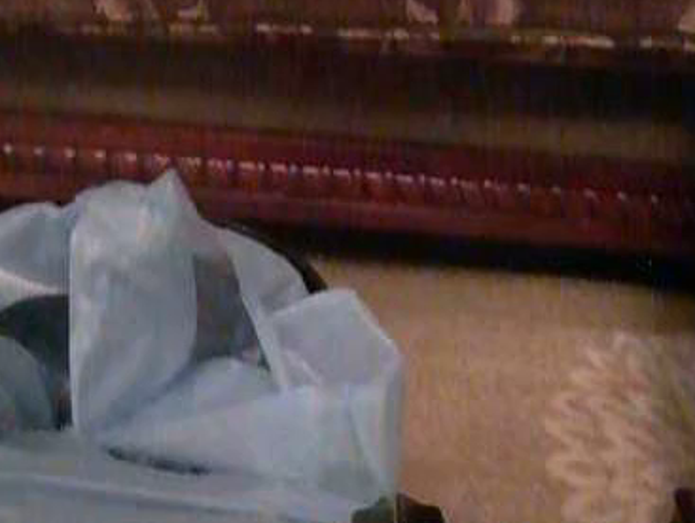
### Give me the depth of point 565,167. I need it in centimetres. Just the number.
76.0

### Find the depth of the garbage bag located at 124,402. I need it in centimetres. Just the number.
24.3

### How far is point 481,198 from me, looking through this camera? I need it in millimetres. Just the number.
769

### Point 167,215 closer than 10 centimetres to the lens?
no

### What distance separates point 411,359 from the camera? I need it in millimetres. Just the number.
738

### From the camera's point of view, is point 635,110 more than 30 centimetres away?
yes

